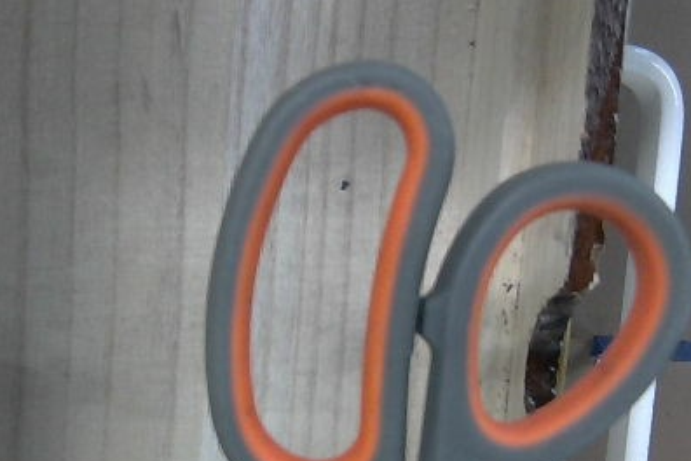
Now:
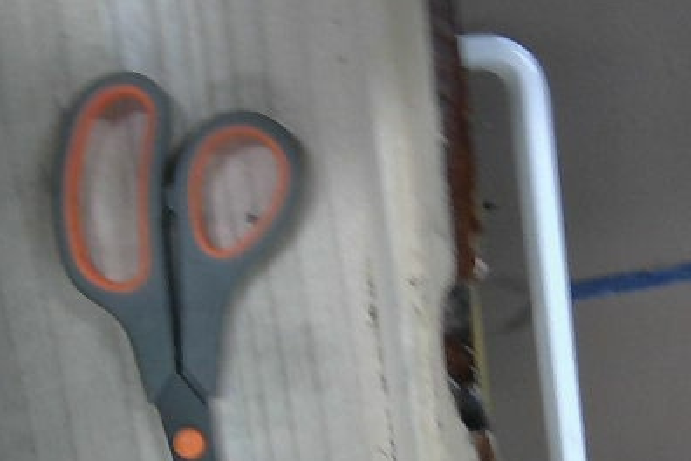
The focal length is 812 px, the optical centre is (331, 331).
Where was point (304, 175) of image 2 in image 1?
hidden
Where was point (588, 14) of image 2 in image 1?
out of view
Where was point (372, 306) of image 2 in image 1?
hidden
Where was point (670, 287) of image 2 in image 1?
out of view
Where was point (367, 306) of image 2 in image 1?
hidden
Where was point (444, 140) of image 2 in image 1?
[593, 132]
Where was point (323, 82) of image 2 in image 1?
[452, 63]
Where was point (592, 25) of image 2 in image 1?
out of view
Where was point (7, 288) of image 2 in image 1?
[80, 198]
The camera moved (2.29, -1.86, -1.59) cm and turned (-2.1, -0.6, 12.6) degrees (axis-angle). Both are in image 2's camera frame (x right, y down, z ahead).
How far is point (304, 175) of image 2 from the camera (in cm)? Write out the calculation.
Same point in image 1: hidden, so can't triangulate
Depth ≈ 27.2 cm
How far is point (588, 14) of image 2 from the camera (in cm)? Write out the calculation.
Same point in image 1: out of view, so can't triangulate
Depth ≈ 38.6 cm
